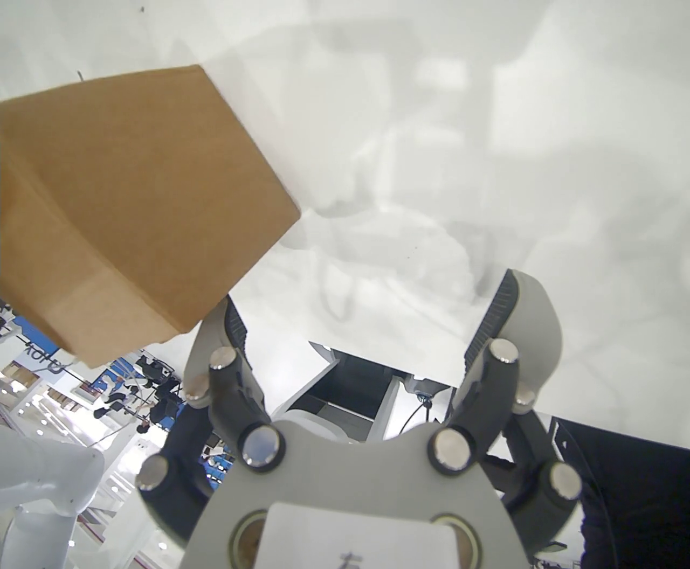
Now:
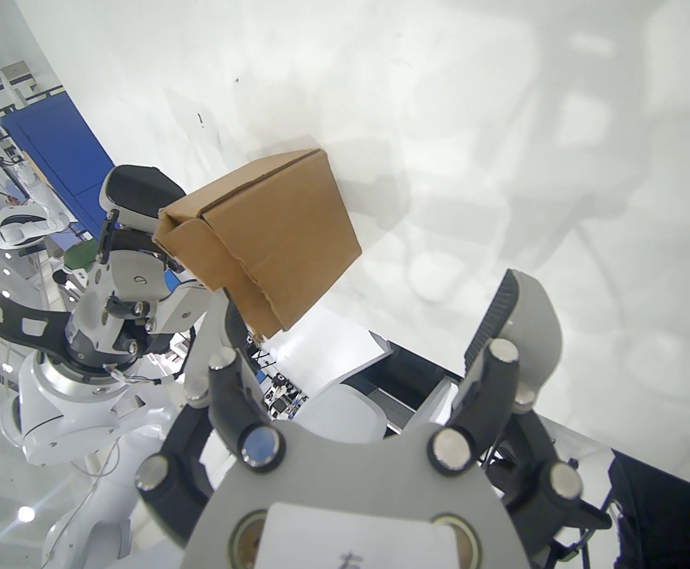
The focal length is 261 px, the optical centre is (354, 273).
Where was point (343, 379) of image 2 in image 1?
[292, 402]
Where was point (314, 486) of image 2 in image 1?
on the gripper
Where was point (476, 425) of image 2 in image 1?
on the gripper
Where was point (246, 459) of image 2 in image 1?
on the gripper
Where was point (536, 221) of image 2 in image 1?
[590, 195]
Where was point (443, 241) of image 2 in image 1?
[458, 230]
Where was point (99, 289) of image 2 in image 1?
out of view
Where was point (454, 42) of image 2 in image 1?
out of view
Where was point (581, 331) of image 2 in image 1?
[610, 321]
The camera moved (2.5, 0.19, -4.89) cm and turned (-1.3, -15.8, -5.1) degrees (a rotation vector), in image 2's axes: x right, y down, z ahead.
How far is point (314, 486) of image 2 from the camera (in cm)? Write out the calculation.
In image 1: it moves with the camera, so can't triangulate
Depth ≈ 5.0 cm
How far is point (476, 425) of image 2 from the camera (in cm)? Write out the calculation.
In image 1: it moves with the camera, so can't triangulate
Depth ≈ 6.2 cm
